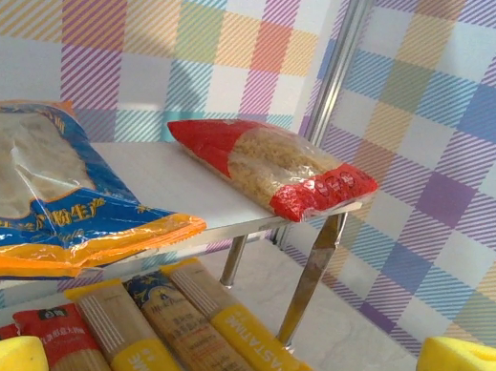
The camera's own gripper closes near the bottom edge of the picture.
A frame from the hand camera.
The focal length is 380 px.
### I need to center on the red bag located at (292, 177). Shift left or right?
Right

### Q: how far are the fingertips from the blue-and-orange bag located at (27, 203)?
0.180 metres

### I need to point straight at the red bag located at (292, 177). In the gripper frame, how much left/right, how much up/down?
Right: 0.069 metres / down: 0.067 metres

